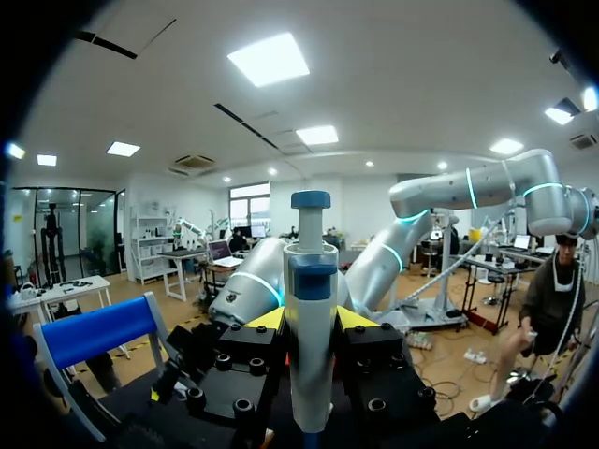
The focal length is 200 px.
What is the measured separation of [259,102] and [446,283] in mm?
3107

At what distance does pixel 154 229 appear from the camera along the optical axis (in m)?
3.667

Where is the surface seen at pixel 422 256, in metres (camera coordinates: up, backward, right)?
(-0.543, -4.183, 2.699)

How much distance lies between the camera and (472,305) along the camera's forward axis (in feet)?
6.568

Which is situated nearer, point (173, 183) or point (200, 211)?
point (173, 183)

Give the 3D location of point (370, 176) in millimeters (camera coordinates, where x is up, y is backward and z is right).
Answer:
(1584, -5116, 1664)

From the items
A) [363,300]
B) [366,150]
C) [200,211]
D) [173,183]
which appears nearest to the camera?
[363,300]

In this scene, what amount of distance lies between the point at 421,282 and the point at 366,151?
2.792 metres

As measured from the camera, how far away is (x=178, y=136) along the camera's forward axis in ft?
7.510

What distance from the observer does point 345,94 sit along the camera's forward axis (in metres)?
1.852

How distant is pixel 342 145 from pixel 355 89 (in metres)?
1.731

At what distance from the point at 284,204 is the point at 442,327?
4969 millimetres

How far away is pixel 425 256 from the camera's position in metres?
4.109

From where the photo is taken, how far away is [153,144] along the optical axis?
89.89 inches

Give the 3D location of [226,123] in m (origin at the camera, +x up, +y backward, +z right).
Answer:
(1.558, -2.320, -1.165)

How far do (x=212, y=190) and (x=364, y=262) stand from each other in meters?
6.457

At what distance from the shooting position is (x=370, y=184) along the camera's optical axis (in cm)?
512.6

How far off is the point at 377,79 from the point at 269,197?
15.497 ft

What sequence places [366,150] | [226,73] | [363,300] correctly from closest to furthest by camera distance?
[363,300]
[226,73]
[366,150]

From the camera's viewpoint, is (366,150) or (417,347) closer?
(417,347)

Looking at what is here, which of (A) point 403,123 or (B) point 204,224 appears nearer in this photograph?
(A) point 403,123

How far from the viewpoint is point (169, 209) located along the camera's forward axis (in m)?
4.056

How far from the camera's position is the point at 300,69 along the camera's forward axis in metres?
1.348
